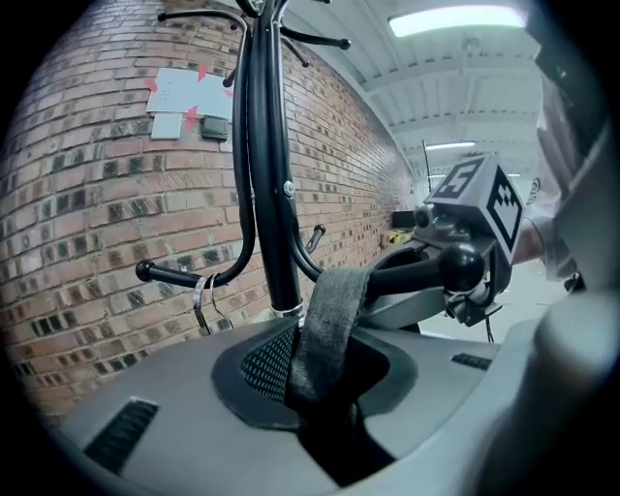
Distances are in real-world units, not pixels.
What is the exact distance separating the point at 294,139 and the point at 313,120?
0.23 meters

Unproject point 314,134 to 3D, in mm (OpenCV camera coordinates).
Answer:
(16, -631, 695)

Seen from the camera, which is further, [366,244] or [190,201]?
[366,244]

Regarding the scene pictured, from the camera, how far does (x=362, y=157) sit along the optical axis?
114.9cm

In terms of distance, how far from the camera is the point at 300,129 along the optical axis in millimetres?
622

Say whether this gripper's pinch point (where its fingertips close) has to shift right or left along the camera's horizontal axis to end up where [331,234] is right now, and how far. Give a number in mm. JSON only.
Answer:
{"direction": "right", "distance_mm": 114}

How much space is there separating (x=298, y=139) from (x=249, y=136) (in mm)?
671

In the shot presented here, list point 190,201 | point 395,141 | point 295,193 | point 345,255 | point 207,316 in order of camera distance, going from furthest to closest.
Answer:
point 395,141 → point 345,255 → point 295,193 → point 207,316 → point 190,201

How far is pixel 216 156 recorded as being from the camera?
15.00 inches

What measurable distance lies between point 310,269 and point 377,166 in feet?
5.79

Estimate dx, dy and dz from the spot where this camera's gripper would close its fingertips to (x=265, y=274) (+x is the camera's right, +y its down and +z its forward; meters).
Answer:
(-0.051, -0.027, 0.025)

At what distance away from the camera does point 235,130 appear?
0.342 feet

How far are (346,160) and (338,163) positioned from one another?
0.13 metres

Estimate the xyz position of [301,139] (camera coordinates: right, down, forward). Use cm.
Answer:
(-4.8, -53.9, 63.6)

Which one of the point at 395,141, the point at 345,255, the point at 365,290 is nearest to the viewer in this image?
the point at 365,290

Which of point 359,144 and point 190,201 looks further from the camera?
point 359,144

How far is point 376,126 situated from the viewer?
148.0 cm

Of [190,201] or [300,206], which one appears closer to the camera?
[190,201]

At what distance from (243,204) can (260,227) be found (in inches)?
0.99

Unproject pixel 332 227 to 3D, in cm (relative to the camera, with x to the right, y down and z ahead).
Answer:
(12.8, -12.0, 86.4)

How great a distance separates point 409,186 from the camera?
10.219 ft

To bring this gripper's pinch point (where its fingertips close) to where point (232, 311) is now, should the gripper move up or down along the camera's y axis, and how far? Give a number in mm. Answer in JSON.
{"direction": "down", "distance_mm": 178}

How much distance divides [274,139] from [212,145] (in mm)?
453

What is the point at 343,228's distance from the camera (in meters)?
0.96

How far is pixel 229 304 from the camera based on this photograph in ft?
1.49

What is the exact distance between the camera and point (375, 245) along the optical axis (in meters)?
1.44

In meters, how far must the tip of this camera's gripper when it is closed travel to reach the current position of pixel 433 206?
0.15
